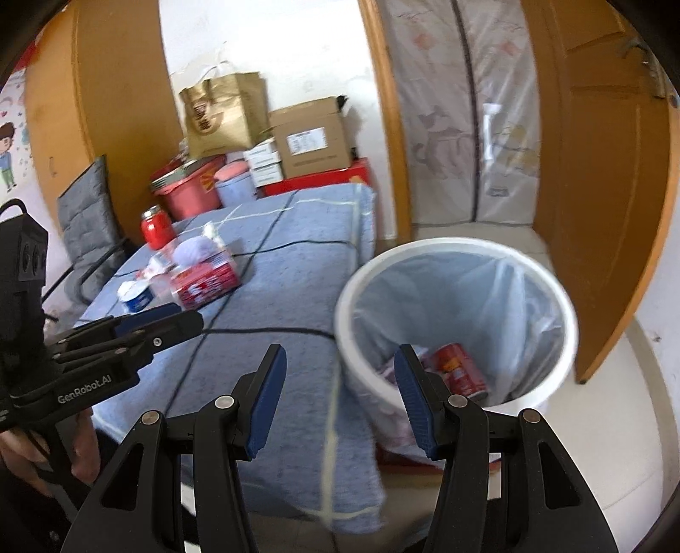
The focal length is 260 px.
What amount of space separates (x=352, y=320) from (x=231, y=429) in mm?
186

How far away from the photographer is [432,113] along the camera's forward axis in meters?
0.990

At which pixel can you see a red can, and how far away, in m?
[459,374], 0.274 m

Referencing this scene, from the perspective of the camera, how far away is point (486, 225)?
1289 mm

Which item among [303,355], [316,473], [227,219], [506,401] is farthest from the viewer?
[227,219]

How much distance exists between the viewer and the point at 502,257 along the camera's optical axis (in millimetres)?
277

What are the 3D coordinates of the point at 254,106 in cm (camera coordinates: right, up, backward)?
(-31.0, 66.5, -77.0)

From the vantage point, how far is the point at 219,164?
994mm

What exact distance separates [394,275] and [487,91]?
4.053 feet

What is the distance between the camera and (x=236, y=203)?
0.950 metres

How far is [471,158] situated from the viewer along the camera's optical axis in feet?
3.559

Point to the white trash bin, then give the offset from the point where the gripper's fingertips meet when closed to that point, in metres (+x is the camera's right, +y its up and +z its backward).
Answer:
(553, 315), offset (0.219, 0.007, -0.071)

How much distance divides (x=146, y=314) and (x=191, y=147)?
38.05 inches

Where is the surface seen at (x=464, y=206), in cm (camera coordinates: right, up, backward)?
(69.5, 44.0, -127.1)

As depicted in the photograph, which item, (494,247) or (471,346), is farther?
(471,346)

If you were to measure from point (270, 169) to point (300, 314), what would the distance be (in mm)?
790

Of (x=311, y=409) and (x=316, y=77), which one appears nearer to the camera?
(x=311, y=409)

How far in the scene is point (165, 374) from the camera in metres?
0.221

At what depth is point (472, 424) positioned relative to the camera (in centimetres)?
6.0
